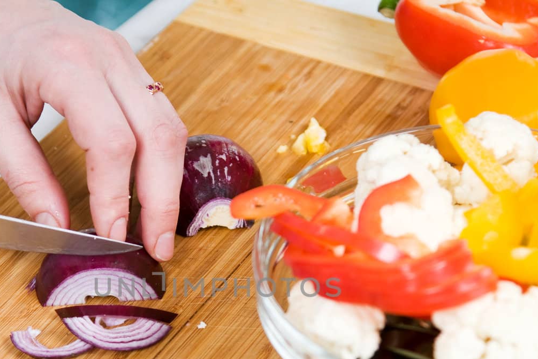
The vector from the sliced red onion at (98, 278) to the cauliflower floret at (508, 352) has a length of twenty centimetres.
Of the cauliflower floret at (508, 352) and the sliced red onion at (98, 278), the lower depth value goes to the cauliflower floret.
